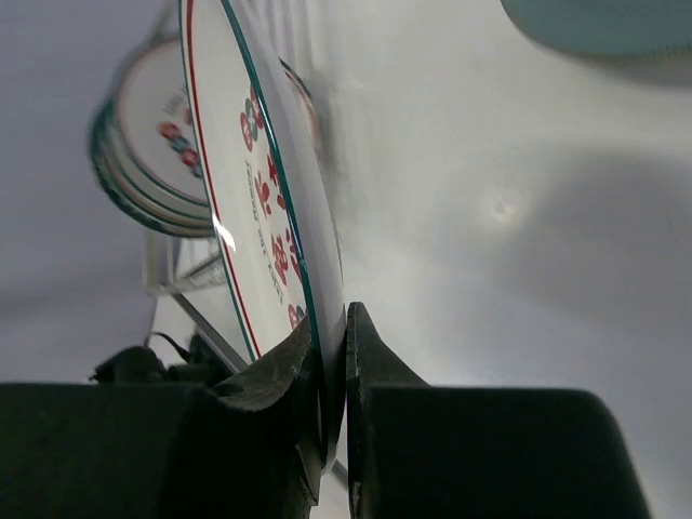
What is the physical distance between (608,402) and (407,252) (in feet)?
0.597

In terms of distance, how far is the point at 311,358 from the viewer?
0.094 meters

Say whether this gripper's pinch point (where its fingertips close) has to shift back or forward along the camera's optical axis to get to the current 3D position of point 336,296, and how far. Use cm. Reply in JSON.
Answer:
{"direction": "back", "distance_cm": 3.6}

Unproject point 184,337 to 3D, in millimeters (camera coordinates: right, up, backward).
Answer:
(-293, -139, -723)

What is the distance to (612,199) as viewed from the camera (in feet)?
0.818

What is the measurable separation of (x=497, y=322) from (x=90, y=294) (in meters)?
0.736

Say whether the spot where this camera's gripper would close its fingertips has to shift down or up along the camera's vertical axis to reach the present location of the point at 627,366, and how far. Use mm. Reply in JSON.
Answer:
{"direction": "down", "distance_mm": 43}

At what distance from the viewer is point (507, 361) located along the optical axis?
0.288 metres

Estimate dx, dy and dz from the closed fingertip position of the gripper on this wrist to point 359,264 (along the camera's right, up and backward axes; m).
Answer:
(0.010, 0.011, -0.261)

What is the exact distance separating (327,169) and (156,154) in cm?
17.0

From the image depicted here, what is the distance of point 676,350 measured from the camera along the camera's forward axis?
222 millimetres

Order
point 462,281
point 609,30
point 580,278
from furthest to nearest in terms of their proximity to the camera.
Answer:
point 462,281 > point 580,278 > point 609,30

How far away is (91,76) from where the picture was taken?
2.183 feet

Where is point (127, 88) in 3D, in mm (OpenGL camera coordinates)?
(-220, 162, -404)

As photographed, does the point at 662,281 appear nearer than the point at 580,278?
Yes

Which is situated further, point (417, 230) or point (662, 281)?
point (417, 230)

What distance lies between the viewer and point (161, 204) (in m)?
0.402

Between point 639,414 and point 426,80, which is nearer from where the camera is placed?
point 639,414

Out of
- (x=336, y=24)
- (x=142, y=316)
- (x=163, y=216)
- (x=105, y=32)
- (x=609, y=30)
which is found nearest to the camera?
(x=609, y=30)

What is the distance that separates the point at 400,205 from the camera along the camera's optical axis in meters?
0.377

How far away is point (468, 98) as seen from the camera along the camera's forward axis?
330 mm

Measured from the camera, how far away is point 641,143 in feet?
0.786

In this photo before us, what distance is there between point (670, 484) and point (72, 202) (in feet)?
2.695

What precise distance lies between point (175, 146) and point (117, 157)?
0.174 feet

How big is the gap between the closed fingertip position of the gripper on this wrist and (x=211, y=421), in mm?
112

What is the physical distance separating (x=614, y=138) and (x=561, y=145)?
31mm

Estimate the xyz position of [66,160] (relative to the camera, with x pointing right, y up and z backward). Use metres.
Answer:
(-0.466, 0.154, -0.677)
